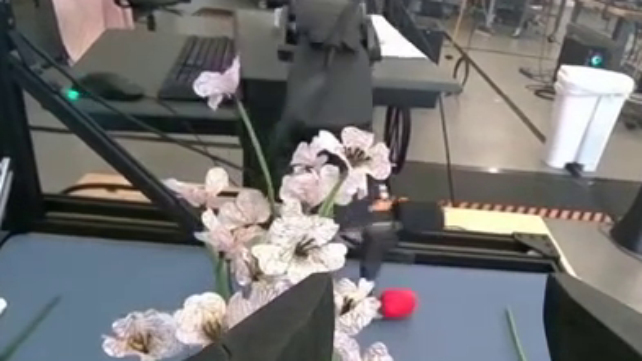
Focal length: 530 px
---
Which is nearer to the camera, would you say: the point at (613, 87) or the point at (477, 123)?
The point at (613, 87)
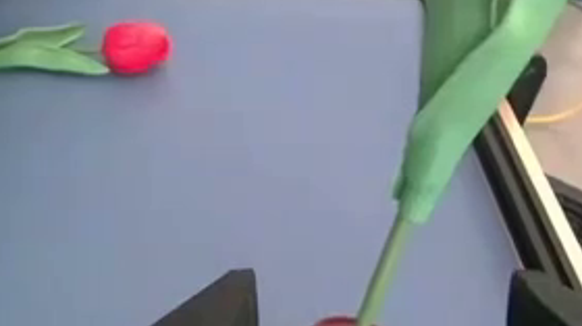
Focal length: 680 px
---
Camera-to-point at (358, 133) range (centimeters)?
Roughly 49 centimeters
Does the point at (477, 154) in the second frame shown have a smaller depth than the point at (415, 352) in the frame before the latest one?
Yes
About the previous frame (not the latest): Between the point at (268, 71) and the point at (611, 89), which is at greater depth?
The point at (611, 89)
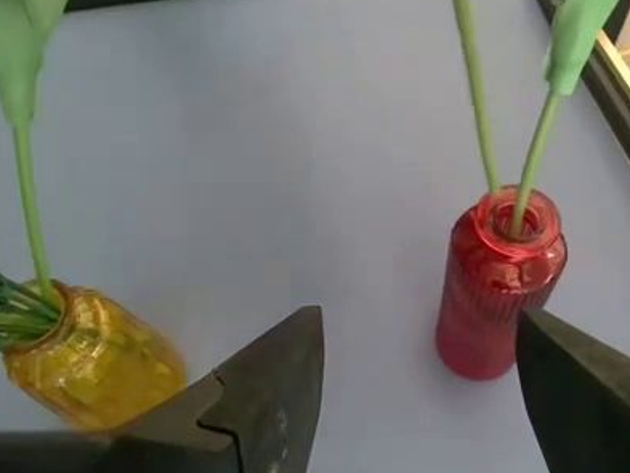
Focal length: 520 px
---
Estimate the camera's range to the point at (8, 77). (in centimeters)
Roughly 17 centimeters
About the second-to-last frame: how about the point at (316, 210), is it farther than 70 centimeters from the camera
No
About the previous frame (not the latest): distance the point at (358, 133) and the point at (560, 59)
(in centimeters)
Roughly 205 centimeters
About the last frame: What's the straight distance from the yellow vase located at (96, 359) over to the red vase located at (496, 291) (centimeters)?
Roughly 18 centimeters
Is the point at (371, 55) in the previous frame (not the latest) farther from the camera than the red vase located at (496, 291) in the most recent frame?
Yes
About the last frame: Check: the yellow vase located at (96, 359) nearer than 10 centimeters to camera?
No
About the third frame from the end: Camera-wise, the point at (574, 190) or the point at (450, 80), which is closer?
The point at (450, 80)
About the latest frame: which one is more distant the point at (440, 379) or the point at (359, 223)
The point at (359, 223)
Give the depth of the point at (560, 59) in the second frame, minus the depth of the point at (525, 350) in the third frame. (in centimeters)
221 centimeters
